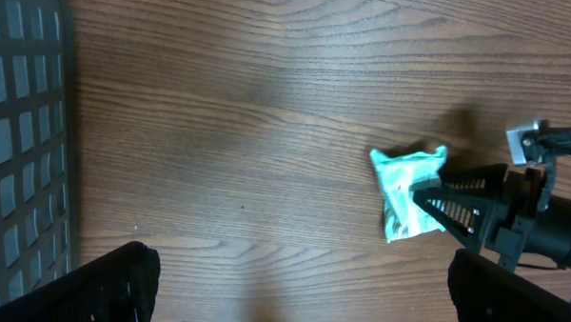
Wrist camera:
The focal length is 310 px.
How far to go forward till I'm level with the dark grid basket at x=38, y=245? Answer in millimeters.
roughly 108 mm

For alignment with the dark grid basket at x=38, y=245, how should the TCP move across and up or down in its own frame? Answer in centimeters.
20.2 cm to the left / 9.6 cm down

